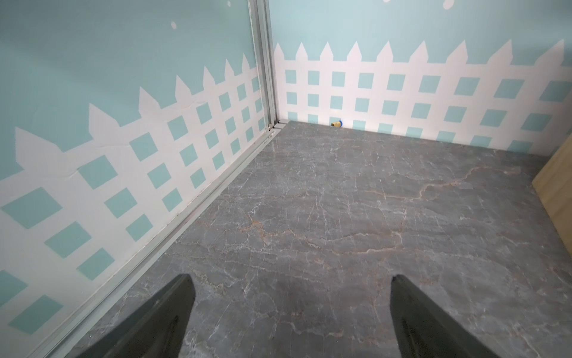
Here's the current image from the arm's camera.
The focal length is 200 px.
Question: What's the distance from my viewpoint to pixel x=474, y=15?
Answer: 324 mm

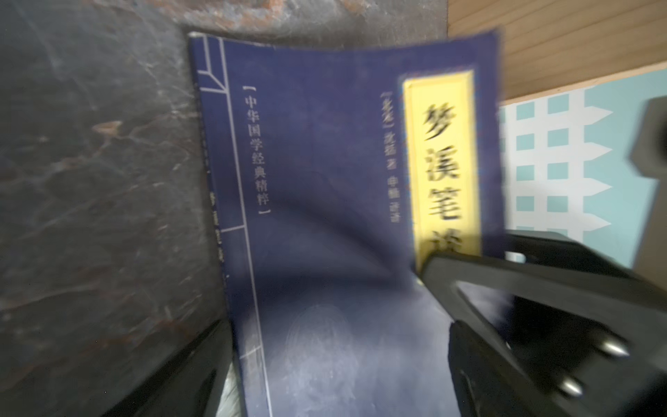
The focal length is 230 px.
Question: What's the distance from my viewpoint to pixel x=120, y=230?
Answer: 74 mm

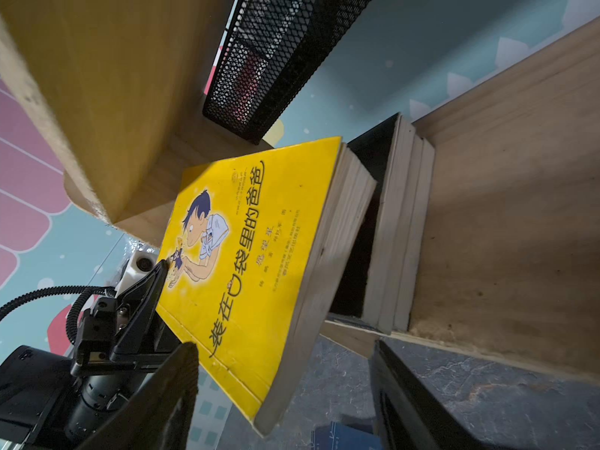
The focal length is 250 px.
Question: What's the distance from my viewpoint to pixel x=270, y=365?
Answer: 121 mm

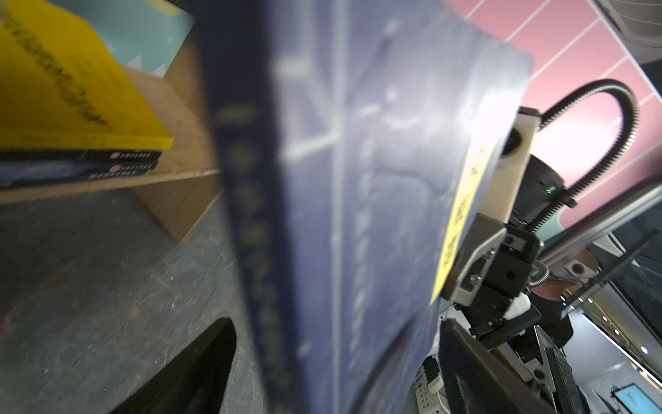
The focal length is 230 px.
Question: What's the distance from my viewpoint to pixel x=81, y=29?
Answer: 224 mm

